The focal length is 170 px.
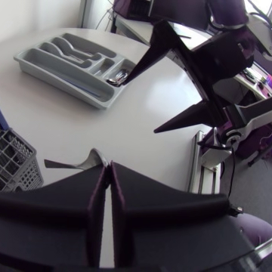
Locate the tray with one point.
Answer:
[44,64]

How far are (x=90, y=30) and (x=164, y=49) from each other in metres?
0.793

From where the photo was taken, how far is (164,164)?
415 mm

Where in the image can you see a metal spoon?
(87, 160)

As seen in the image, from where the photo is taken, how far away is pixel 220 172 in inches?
16.12

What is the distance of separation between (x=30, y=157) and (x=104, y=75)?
0.363 m

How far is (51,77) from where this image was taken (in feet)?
1.327

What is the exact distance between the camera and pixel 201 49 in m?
0.175

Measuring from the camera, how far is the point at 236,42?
5.32 inches

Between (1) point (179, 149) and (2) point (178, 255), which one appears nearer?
(2) point (178, 255)

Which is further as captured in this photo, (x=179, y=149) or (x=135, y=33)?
(x=135, y=33)

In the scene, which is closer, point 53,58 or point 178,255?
point 178,255

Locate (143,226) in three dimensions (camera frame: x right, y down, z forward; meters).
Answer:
(0.003, 0.024, 0.041)

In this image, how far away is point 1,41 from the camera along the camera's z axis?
52.1 cm

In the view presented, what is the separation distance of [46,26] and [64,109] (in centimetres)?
77.4

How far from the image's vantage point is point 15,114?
352 millimetres

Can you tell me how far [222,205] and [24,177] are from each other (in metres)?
0.231

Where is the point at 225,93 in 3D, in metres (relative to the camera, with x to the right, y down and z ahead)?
(1.266, -0.546, 2.108)

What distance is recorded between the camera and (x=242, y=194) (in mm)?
1385
